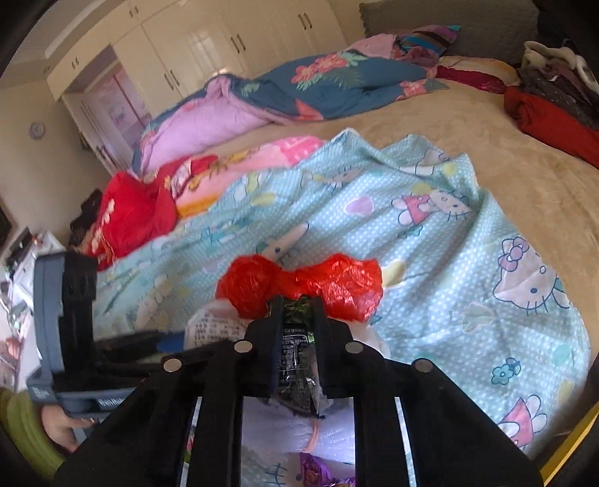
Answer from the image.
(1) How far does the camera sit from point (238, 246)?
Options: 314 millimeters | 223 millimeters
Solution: 314 millimeters
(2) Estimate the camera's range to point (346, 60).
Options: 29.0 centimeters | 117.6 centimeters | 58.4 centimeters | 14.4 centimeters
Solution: 58.4 centimeters
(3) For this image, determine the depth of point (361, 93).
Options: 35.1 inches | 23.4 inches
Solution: 23.4 inches
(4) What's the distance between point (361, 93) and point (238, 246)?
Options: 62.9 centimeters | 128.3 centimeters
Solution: 62.9 centimeters
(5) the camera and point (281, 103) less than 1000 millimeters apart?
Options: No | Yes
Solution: Yes
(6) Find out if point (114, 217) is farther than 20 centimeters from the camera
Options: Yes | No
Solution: Yes
